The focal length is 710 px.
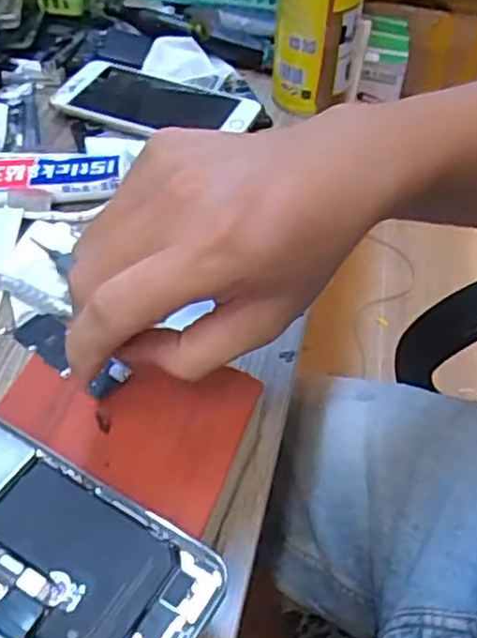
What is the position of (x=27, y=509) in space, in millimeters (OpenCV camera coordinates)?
(-86, 78, 292)

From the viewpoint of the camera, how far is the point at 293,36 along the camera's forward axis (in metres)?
0.53

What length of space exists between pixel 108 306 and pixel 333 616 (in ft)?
1.25

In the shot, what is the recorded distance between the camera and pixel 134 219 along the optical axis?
10.66 inches

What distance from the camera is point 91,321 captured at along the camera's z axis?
26.3 centimetres

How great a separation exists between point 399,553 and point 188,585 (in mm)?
264

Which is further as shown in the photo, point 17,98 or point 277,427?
point 17,98

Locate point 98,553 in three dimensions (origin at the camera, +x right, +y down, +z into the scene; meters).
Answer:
(-0.055, 0.093, 0.281)

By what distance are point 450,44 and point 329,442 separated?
1.41m

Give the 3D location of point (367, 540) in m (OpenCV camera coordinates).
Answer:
(0.094, 0.161, 0.510)

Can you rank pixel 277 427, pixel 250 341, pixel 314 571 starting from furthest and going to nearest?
1. pixel 314 571
2. pixel 277 427
3. pixel 250 341

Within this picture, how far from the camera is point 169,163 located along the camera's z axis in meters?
0.27

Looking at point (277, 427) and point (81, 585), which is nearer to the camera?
point (81, 585)

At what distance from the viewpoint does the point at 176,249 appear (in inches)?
10.13

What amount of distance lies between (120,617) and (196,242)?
0.14 metres

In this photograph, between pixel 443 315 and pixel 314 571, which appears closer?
pixel 314 571

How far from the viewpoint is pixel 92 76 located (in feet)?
1.91

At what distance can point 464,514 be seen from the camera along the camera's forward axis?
1.594ft

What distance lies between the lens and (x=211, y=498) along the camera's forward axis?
312mm

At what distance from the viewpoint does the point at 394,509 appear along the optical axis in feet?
1.66

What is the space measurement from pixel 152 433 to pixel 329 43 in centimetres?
34.7

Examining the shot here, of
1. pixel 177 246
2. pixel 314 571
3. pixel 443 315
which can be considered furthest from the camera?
pixel 443 315

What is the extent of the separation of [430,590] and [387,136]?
303 millimetres
